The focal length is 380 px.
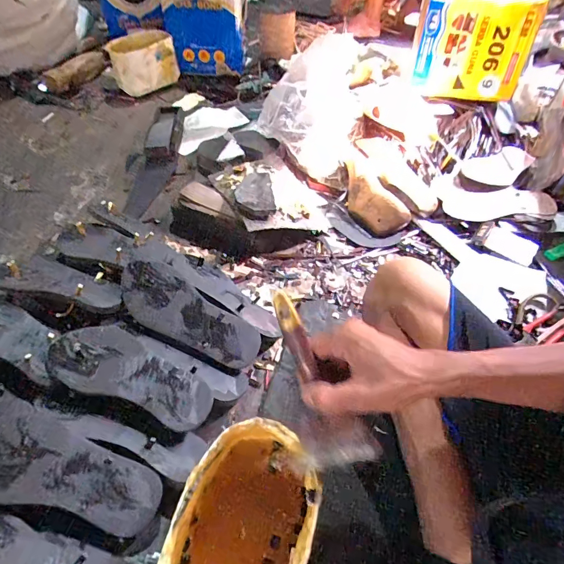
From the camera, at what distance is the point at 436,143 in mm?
815

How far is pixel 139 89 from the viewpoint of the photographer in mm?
1161

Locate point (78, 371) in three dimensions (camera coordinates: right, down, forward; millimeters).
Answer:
(-280, 123, 522)

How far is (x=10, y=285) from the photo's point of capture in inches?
23.36

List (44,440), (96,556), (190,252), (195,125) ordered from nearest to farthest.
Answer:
(96,556), (44,440), (190,252), (195,125)

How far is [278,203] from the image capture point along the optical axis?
2.404 feet

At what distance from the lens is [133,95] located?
1185mm

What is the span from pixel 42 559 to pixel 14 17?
1358mm

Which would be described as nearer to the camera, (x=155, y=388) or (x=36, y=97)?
(x=155, y=388)

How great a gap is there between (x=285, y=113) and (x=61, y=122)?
0.693m

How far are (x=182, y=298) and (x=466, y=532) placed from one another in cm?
45.7

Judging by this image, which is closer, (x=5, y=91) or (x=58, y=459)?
(x=58, y=459)

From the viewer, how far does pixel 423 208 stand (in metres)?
0.757

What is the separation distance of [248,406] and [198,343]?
0.120 m

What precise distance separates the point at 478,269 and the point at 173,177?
2.293ft

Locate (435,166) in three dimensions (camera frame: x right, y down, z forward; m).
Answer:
(0.331, -0.249, 0.810)

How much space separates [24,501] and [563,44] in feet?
5.504

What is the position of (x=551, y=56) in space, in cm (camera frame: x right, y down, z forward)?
(83.5, -70.0, 115.6)

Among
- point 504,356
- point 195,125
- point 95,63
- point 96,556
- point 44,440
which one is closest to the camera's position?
point 504,356

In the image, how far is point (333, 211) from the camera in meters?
0.801

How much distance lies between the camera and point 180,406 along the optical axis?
1.652 feet

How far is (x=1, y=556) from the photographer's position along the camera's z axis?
39.6 centimetres

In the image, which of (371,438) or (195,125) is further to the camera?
(195,125)
